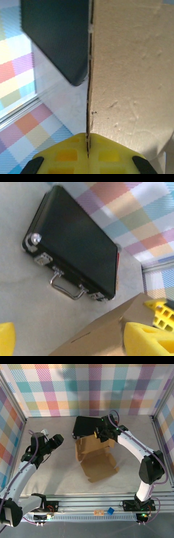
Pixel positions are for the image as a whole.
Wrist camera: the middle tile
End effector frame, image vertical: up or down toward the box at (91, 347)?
down

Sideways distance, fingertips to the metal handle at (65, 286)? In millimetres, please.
10 millimetres to the left

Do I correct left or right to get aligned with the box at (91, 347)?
right

